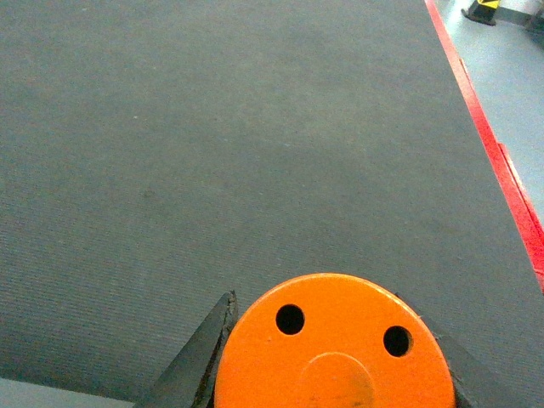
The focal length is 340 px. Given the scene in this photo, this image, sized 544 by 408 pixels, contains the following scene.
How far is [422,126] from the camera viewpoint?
0.474 m

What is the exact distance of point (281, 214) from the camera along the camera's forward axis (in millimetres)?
322

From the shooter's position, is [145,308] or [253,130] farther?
[253,130]

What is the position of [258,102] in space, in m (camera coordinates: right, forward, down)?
(-0.024, 0.435, -0.140)

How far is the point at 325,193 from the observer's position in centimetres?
35.1

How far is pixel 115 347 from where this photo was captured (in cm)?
23.4

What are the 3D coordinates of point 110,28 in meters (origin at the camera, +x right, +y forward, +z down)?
(-0.241, 0.488, -0.266)

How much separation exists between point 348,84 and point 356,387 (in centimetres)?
51.0

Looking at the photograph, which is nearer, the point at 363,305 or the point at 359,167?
the point at 363,305

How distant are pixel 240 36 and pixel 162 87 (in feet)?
0.667

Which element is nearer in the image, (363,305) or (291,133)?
(363,305)

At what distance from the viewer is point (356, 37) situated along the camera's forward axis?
63.3 centimetres

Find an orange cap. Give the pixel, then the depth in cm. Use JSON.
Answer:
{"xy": [336, 348], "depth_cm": 6.6}

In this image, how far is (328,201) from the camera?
345mm

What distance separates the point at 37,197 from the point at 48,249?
0.185ft

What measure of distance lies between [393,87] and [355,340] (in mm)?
542

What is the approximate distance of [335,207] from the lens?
340 millimetres

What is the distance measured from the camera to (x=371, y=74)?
0.548 meters
